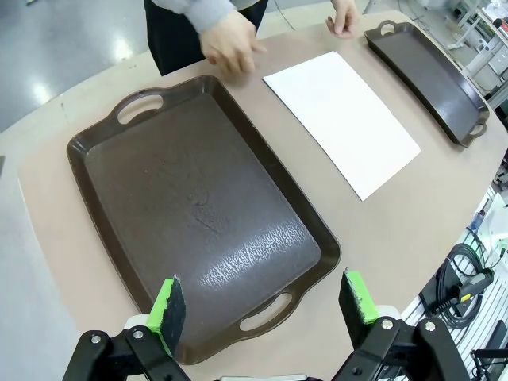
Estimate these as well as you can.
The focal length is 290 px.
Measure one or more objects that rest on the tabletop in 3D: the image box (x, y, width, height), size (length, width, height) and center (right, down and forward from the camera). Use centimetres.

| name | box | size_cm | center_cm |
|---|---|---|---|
| brown serving tray | [67, 76, 274, 288] | [41.2, 28.5, 2.2] | [-8.9, 1.4, 40.9] |

